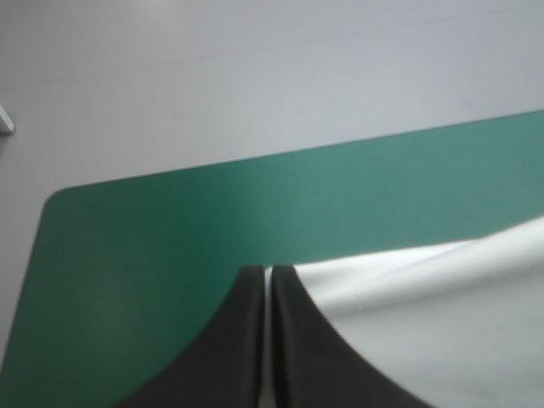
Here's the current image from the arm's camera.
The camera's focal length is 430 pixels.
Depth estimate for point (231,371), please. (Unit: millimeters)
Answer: Around 70 millimetres.
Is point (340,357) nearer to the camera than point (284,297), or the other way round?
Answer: Should be point (340,357).
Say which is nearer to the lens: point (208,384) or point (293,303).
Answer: Going with point (208,384).
